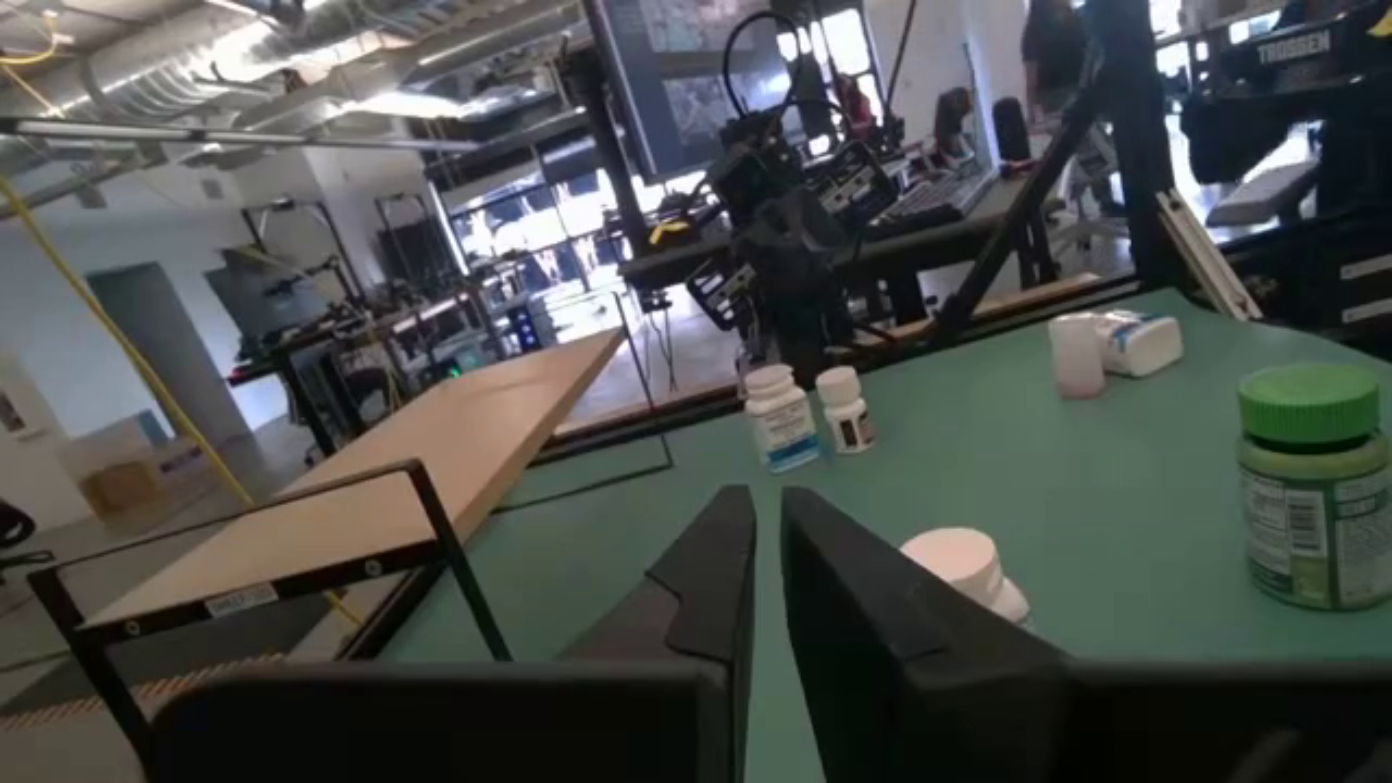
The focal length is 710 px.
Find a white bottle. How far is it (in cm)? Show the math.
Position in the image: (779, 412)
Edges: (766, 366), (795, 466)
Size in the image = √((795 - 766)² + (466 - 366)²) = 104 px
Real size ≈ 9.0 cm
Distance from the camera = focal length · real size / size in the image = 710 · 9.0 / 104 = 61.4 cm
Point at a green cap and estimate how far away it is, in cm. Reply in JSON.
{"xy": [1308, 403], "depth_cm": 28.0}
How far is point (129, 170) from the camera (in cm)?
385.2
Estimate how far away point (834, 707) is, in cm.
7.7
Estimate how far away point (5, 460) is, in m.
3.918
